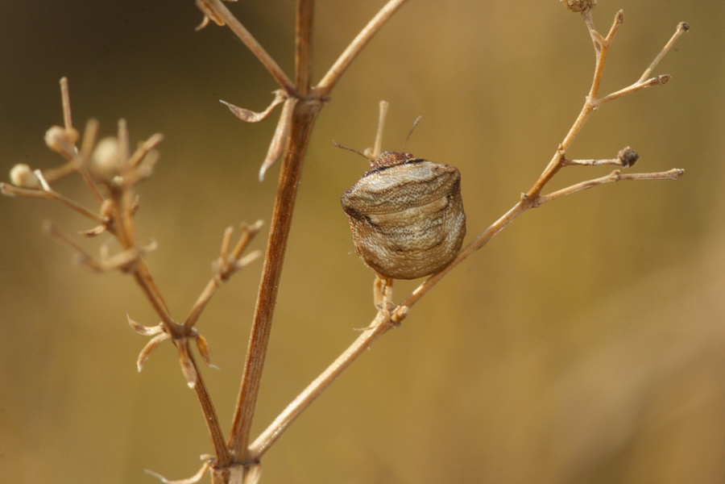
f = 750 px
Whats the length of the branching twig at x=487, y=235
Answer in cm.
Roughly 3.5 centimetres.

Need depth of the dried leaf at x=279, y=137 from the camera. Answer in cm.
Roughly 3.5 centimetres.

